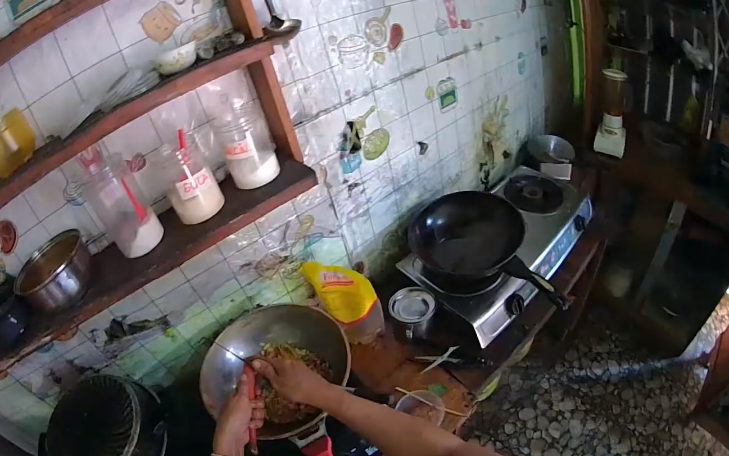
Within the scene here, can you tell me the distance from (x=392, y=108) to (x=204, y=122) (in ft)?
1.566

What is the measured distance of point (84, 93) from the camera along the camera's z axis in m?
0.400

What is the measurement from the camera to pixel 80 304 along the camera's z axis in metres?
0.420

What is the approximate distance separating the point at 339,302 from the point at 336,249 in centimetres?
14.4

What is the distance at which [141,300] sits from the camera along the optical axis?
0.633 meters

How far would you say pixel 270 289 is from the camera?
848 millimetres

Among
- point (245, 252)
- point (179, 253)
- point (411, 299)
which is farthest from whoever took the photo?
point (411, 299)

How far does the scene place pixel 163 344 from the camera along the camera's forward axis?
72.2 centimetres

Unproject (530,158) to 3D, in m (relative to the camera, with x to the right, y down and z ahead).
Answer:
(0.701, -0.272, 1.301)

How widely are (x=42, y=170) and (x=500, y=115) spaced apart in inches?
52.58

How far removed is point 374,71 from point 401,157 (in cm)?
26.0

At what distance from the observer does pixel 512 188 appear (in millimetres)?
1163

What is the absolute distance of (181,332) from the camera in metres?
0.743

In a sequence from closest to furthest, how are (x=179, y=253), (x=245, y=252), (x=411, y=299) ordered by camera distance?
(x=179, y=253)
(x=245, y=252)
(x=411, y=299)

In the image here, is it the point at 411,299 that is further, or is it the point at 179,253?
the point at 411,299

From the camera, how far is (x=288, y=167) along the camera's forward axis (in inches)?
23.85

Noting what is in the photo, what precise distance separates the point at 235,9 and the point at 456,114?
2.474 ft

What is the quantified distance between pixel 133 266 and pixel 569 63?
2.064 meters

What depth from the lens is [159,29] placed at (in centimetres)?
44.8

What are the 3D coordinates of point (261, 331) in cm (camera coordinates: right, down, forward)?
(-24.3, 25.6, 78.8)

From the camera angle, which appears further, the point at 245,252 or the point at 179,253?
the point at 245,252

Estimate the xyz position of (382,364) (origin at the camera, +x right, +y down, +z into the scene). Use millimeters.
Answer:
(58, 371, 889)
